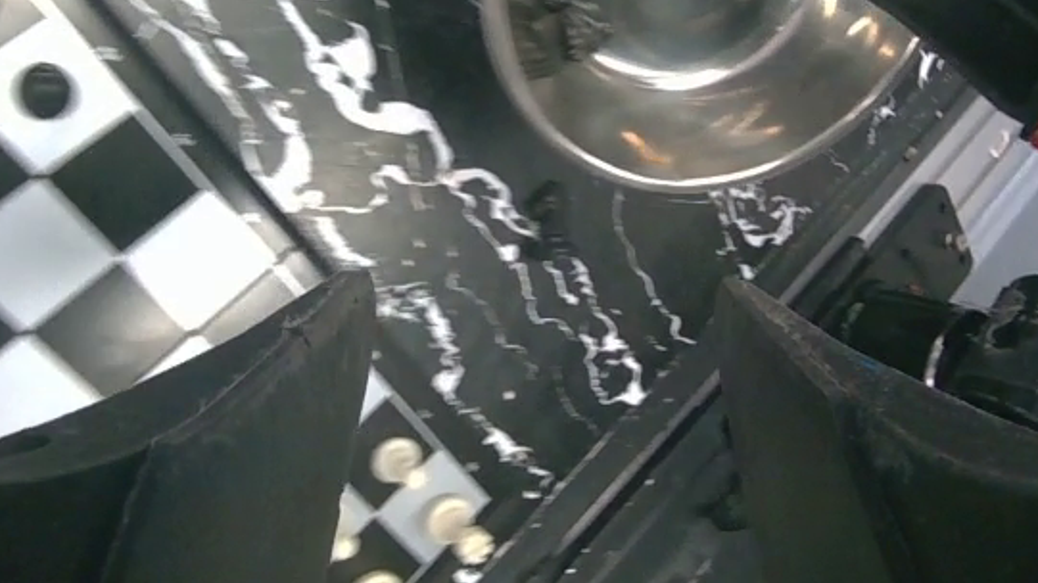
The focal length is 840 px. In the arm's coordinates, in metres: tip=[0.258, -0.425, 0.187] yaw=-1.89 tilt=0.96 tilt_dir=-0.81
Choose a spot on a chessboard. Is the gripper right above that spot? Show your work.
Chessboard: pixel (4, 248)
Where the gripper would land: (291, 220)
Error right in the picture ≈ -0.080 m
Error up in the picture ≈ -0.004 m
Picture right, in the arm's axes = (cos(yaw), sin(yaw)) = (cos(-1.89), sin(-1.89)) = (-0.314, -0.949)
Picture up, in the arm's axes = (-sin(yaw), cos(yaw)) = (0.949, -0.314)
Move = error right × picture right + error up × picture up = -0.080 × (-0.314, -0.949) + (-0.004) × (0.949, -0.314) = (0.021, 0.077) m
Goal = tip + move = (0.258, -0.425) + (0.021, 0.077) = (0.279, -0.348) m
Length of the move = √(0.021² + 0.077²) = 0.080 m
Lined up (within 0.02 m)? 0.080 ≥ 0.02, so no
